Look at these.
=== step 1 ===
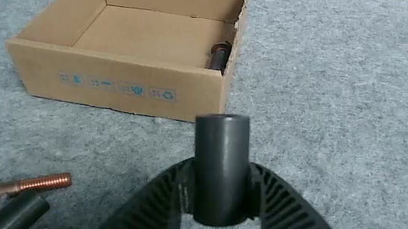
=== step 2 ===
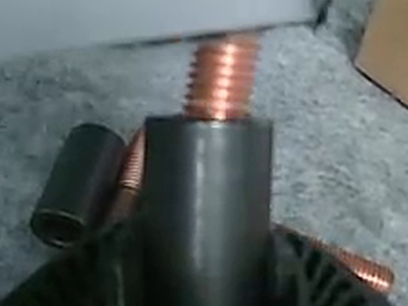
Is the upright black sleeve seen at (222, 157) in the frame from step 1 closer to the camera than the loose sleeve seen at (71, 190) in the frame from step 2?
Yes.

